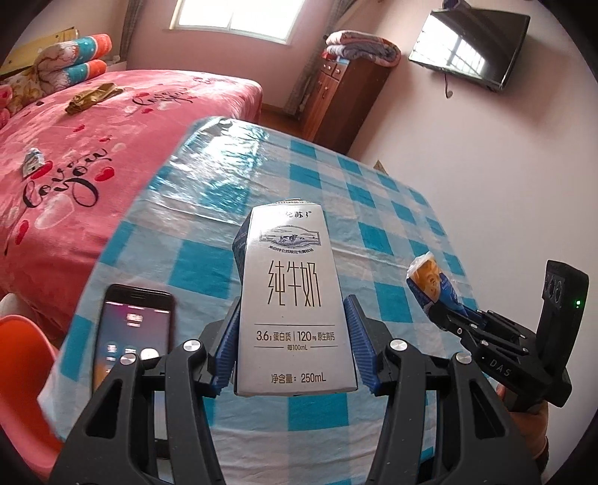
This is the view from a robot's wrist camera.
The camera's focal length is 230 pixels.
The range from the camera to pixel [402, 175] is 1040 mm.
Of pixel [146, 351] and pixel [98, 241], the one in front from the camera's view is pixel [146, 351].
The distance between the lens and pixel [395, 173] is 1098 mm.
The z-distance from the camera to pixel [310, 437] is 135 mm.
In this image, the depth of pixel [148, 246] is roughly 190 mm.
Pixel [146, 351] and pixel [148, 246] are 104 mm apart.
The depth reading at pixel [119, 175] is 365 mm.
